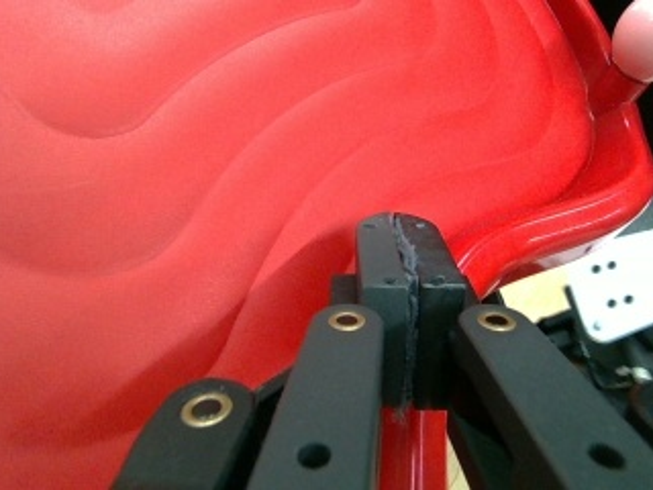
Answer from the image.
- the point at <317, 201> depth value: 5.1 in
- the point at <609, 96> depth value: 6.6 in
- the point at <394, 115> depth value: 5.7 in
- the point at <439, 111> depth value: 5.9 in
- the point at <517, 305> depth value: 18.8 in
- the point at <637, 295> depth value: 7.5 in
